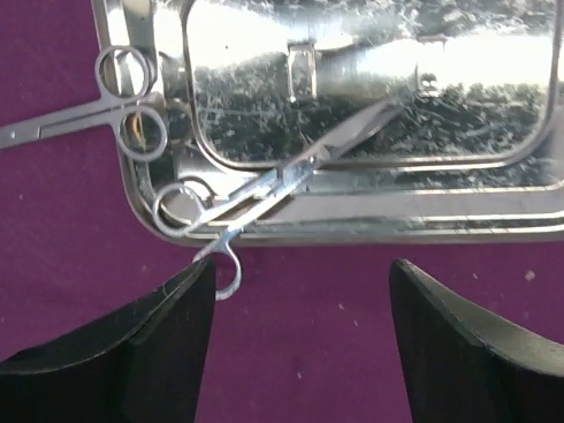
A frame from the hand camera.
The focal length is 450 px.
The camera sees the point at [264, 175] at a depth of 23.1 centimetres.
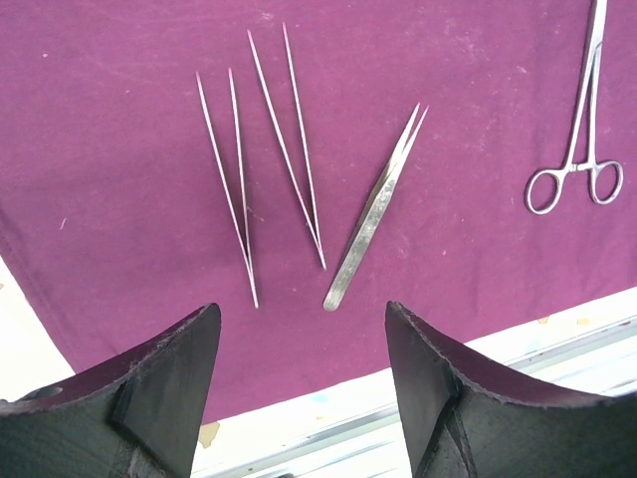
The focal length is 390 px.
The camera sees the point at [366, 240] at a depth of 23.0 centimetres.
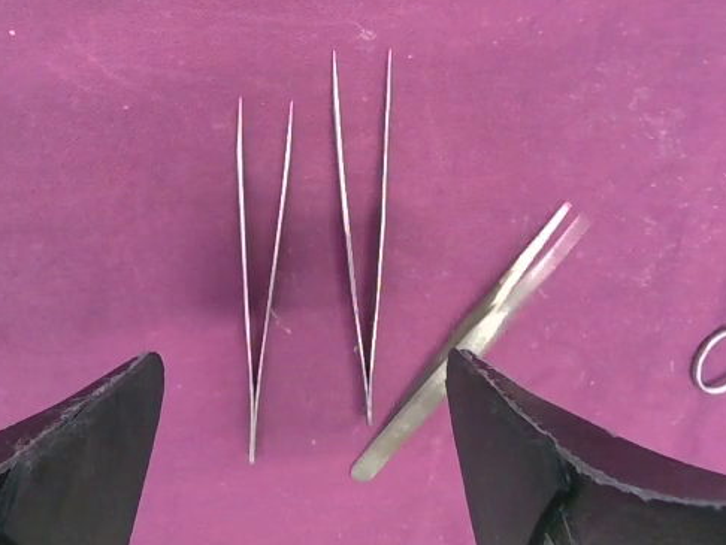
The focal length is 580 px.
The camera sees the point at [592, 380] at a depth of 23.5 centimetres.
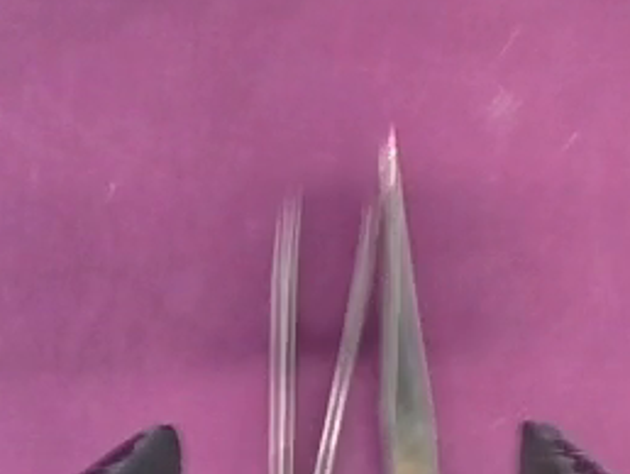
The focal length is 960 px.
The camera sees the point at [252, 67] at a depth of 18.0 centimetres.
